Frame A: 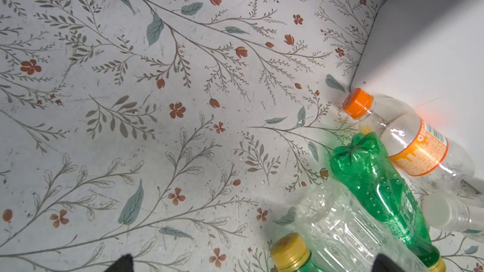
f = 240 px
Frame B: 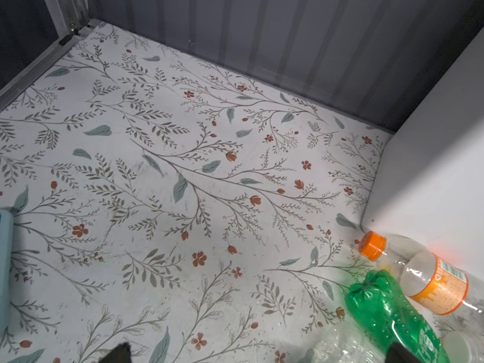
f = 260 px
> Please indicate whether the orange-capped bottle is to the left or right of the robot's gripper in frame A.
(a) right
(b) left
(a)
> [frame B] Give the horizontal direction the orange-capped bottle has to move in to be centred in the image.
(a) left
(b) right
(a)
